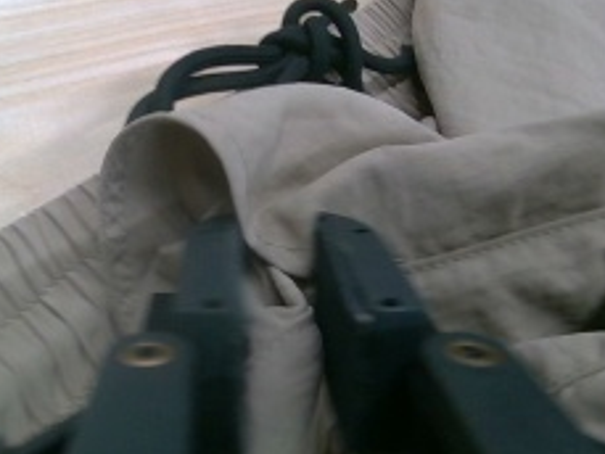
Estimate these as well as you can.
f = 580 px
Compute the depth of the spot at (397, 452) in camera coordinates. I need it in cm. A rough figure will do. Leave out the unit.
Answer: 8
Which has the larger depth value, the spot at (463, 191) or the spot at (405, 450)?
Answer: spot at (463, 191)
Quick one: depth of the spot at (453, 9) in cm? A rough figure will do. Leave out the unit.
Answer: 21
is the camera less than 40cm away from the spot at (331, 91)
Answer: Yep
